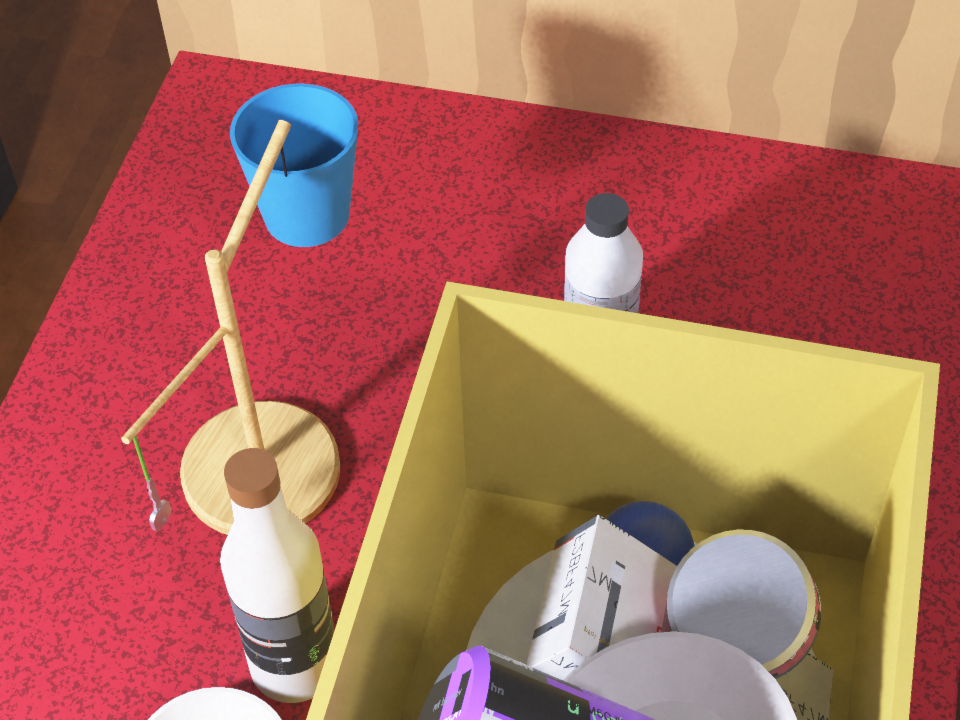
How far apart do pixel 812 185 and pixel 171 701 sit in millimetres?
665

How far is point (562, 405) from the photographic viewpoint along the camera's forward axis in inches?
43.48

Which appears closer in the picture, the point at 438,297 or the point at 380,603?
the point at 380,603

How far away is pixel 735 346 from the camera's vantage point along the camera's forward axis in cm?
101.6

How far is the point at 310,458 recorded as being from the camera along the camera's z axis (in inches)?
47.85

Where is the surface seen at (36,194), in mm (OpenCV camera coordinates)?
(-703, -262, 2682)

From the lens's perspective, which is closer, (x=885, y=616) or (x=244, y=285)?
(x=885, y=616)

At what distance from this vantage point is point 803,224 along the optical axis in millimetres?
1361

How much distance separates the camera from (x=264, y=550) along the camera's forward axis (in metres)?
0.985

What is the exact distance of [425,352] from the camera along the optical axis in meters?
1.011

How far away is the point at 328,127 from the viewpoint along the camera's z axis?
1.160 metres

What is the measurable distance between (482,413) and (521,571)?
110 mm

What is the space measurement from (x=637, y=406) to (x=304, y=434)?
270mm

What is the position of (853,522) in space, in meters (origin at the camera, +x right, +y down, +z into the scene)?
(0.250, 0.109, 1.132)

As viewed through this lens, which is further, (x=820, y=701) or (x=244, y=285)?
(x=244, y=285)

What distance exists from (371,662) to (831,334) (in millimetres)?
500

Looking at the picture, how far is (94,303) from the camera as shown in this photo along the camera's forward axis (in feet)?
4.349
